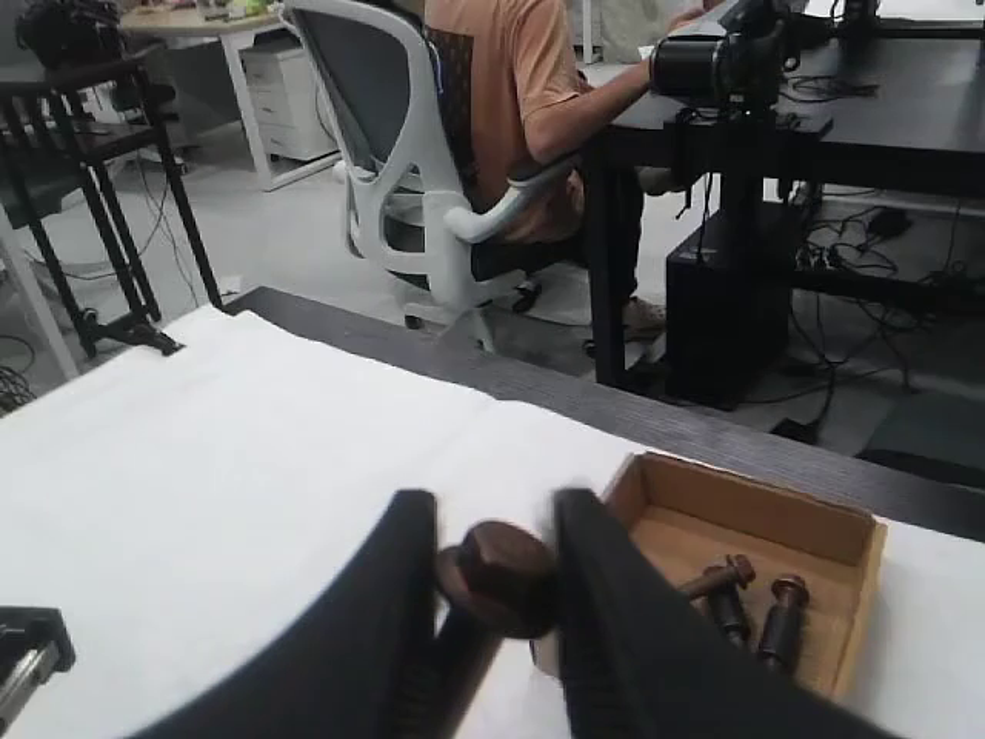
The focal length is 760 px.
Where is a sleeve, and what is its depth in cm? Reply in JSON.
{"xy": [545, 73], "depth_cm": 137.4}
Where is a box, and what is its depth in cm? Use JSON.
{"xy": [688, 514], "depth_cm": 51.2}
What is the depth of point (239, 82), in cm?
348.3
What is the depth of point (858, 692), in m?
0.393
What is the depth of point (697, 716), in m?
0.063
